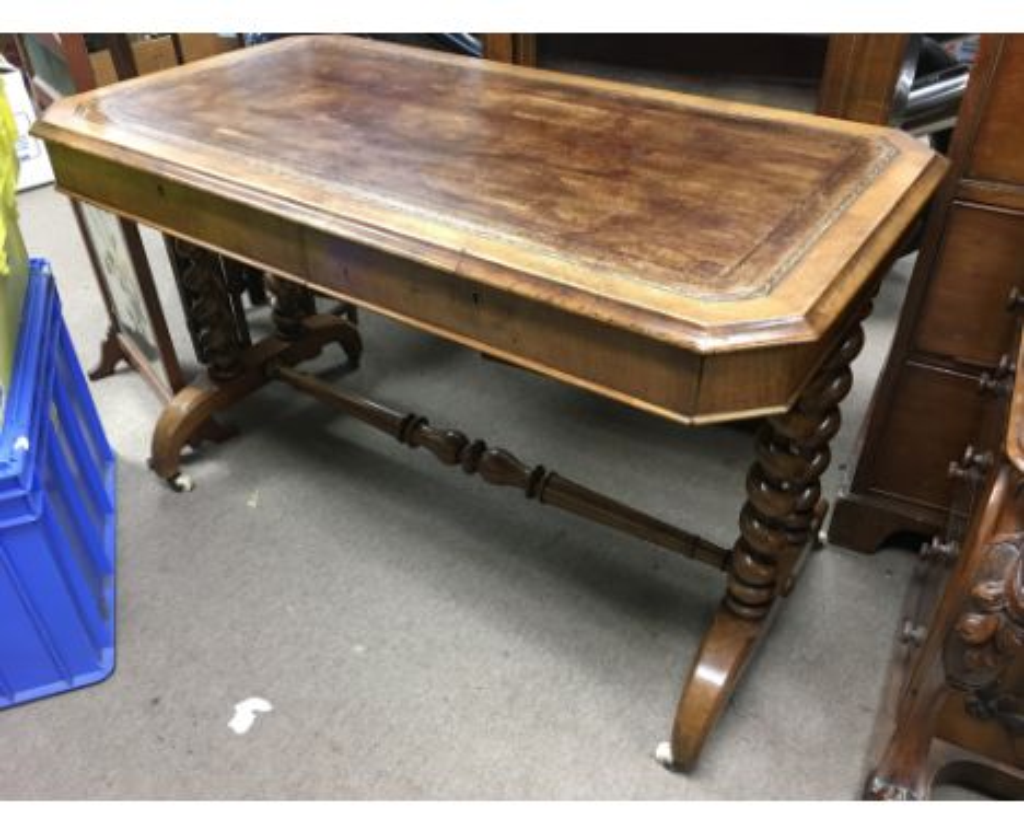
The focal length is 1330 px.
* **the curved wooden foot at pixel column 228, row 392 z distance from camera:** 2.7 metres.
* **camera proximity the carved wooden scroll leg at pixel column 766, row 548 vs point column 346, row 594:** The carved wooden scroll leg at pixel column 766, row 548.
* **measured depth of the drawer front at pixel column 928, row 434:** 2.2 metres.
